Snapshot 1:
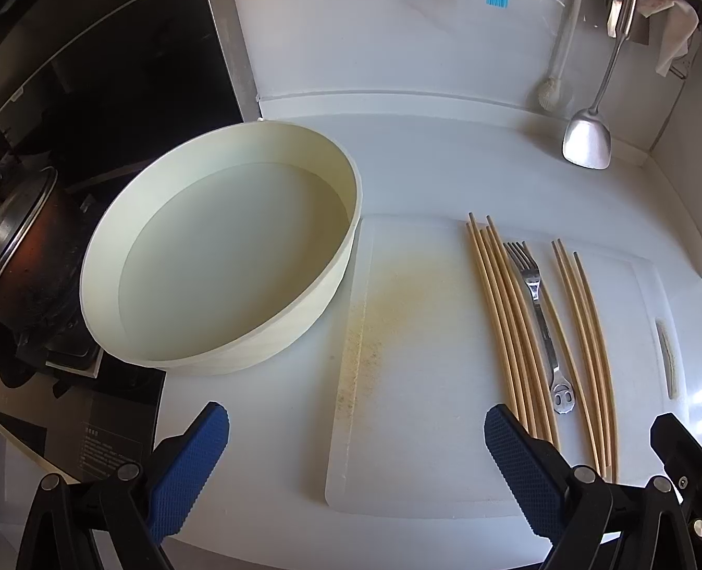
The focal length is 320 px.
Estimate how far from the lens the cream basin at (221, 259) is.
29.0 cm
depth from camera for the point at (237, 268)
28.3 cm
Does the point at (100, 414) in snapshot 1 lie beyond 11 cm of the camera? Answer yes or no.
yes
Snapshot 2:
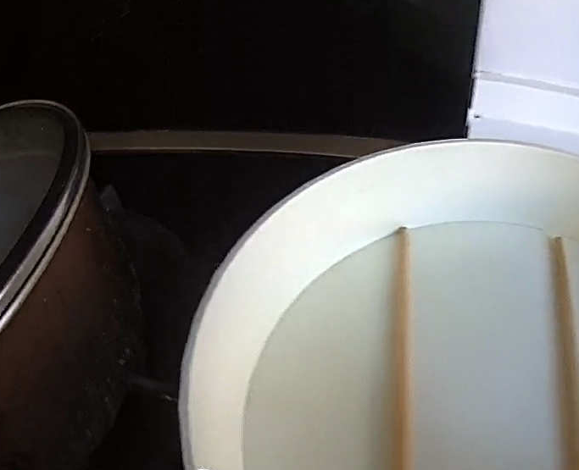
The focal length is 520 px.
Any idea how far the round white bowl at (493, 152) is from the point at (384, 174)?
6.4 cm
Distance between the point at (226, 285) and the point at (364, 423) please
8.9 cm
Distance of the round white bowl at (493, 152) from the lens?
27.5 cm
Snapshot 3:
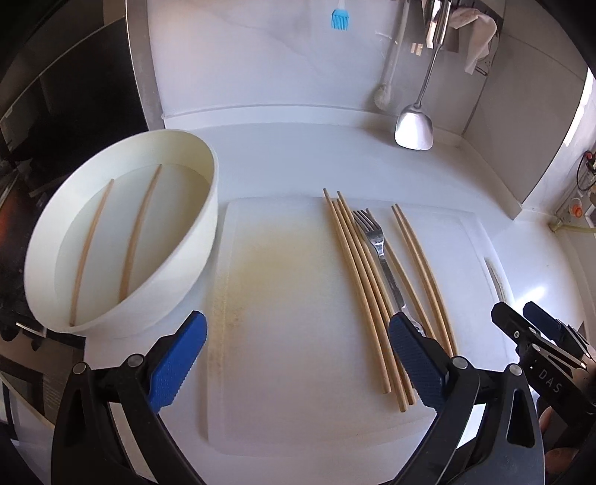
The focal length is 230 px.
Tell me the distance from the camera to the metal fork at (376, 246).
23.3 cm
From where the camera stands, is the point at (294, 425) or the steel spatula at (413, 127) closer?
the point at (294, 425)
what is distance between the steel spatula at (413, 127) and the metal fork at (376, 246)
30.7 cm
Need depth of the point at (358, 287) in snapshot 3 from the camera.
21.1 cm
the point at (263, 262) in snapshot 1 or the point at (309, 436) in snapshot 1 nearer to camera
the point at (309, 436) in snapshot 1
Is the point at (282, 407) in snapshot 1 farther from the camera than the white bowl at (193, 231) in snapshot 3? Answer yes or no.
yes
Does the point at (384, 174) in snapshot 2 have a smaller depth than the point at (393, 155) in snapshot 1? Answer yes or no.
yes
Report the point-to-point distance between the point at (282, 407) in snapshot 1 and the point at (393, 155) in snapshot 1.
32.8 cm
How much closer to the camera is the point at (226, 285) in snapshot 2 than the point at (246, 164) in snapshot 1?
13.1 cm
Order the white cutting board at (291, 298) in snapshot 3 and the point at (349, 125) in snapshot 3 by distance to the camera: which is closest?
the white cutting board at (291, 298) in snapshot 3
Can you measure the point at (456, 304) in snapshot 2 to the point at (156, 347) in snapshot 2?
15.7 cm
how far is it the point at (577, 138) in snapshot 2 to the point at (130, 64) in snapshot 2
38.8 cm
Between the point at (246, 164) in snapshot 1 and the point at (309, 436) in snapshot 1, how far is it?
31.4 cm
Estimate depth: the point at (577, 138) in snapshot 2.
39.9 cm
